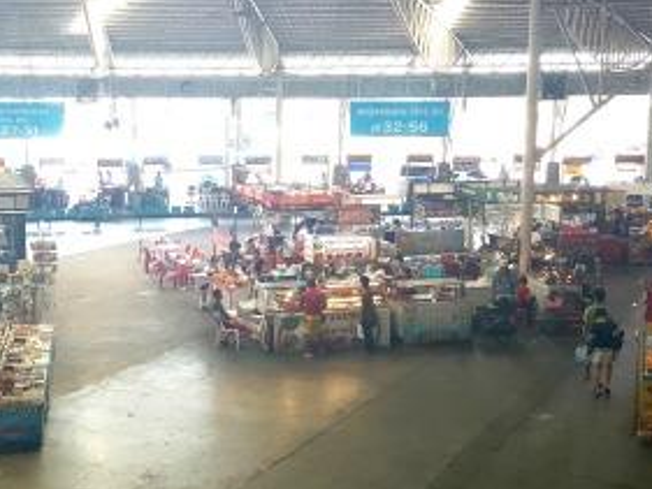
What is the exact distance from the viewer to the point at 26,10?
3327 cm

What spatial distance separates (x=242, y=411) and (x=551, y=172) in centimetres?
2731

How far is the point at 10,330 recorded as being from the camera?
15110 mm

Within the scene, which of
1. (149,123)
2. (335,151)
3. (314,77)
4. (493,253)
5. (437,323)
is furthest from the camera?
(149,123)

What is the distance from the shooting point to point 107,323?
1901 cm

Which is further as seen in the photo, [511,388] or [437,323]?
[437,323]

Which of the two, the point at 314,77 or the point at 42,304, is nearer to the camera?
the point at 42,304

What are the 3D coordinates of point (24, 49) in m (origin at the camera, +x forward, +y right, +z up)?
(37.45, -12.30, 7.95)

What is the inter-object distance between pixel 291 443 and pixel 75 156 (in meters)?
47.2

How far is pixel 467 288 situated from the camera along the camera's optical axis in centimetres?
1911

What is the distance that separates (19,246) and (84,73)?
648 inches

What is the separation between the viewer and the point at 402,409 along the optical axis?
1343 cm

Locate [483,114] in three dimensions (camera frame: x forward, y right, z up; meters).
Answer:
(57.69, 9.55, 7.92)

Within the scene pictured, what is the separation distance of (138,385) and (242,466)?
405 cm

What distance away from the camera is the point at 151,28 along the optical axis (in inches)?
1418

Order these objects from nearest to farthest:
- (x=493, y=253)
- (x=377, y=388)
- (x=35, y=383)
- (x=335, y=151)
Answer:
(x=35, y=383)
(x=377, y=388)
(x=493, y=253)
(x=335, y=151)

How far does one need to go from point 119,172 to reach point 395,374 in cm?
3120

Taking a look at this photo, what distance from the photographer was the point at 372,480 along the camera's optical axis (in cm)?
1058

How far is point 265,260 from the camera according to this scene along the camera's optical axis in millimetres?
23270

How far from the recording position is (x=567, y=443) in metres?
12.0

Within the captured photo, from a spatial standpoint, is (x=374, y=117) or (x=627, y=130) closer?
(x=374, y=117)

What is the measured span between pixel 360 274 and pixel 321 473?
1017 cm

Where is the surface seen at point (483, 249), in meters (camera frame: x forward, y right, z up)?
(26.21, 4.33, -0.12)
